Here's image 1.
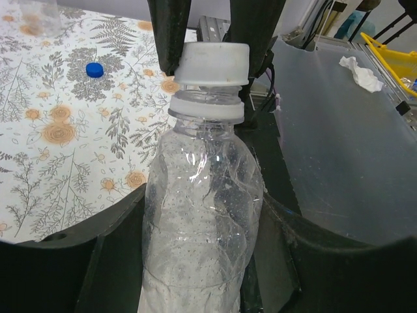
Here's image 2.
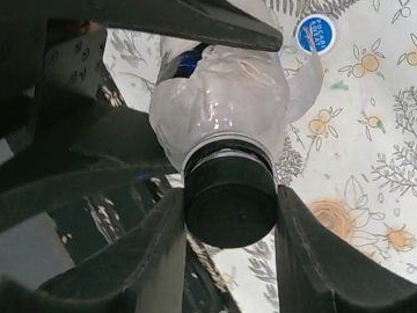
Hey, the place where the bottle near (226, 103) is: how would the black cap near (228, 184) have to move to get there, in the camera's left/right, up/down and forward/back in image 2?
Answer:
0.1 cm to the left / 2.6 cm up / 2.6 cm forward
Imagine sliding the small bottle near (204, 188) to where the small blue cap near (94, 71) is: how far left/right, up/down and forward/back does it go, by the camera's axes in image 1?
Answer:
19.9 cm to the left / 17.2 cm up / 36.5 cm forward
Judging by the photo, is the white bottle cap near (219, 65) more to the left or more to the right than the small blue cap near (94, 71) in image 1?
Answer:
Right
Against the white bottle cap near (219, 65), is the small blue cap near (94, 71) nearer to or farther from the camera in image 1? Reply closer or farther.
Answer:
Farther
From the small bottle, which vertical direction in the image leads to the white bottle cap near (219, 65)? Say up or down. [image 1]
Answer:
Up
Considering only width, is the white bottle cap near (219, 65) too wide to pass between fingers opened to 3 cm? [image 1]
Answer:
No
